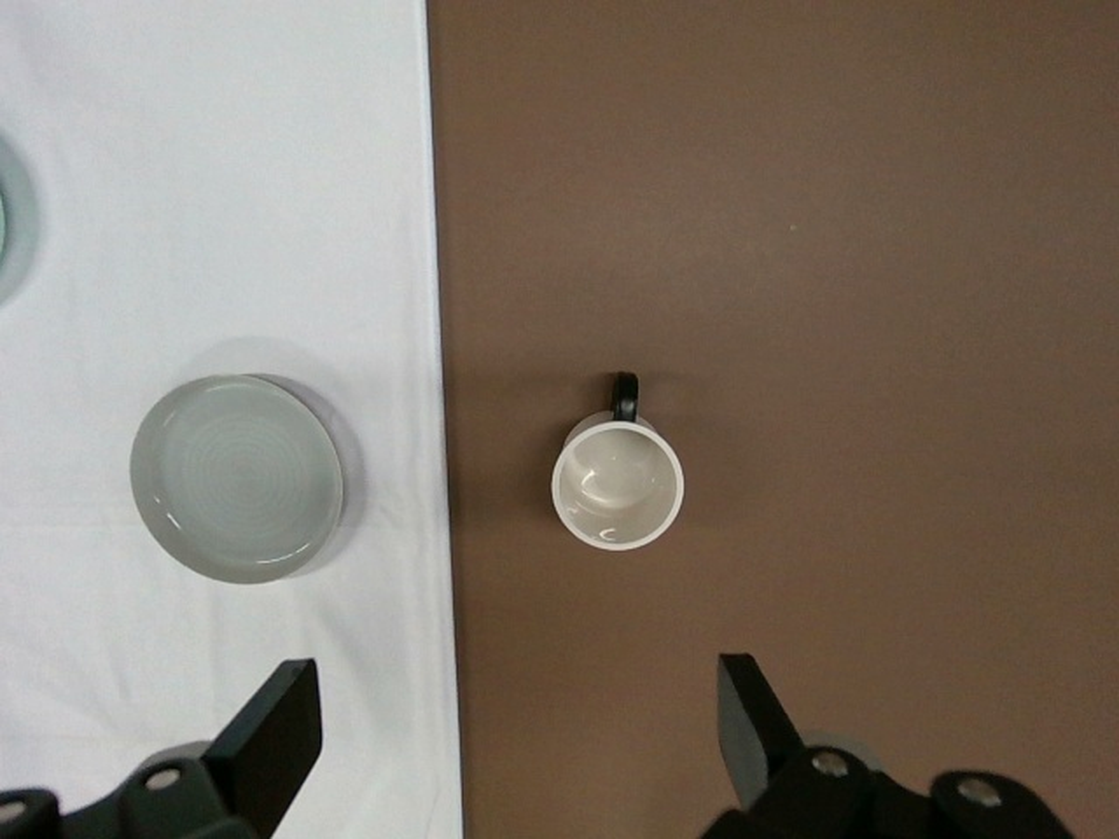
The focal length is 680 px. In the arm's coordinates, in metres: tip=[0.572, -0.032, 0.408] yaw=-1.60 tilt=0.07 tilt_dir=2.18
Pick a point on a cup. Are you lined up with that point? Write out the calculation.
Cup: pixel (616, 476)
Going straight down, the gripper lands at: (573, 417)
Gap right in the picture ≈ 0.035 m
Gap up in the picture ≈ -0.049 m
Picture right, in the arm's axes = (cos(yaw), sin(yaw)) = (cos(-1.60), sin(-1.60)) = (-0.029, -1.000)
Picture up, in the arm's axes = (-sin(yaw), cos(yaw)) = (1.000, -0.029)
Move = gap right * picture right + gap up * picture up = 0.035 * (-0.029, -1.000) + (-0.049) * (1.000, -0.029) = (-0.050, -0.034) m
Goal = tip + move = (0.572, -0.032) + (-0.050, -0.034) = (0.522, -0.066) m
Length of the move = sqrt((-0.050)^2 + (-0.034)^2) = 0.060 m
Lined up (within 0.02 m)? 0.060 >= 0.02, so no
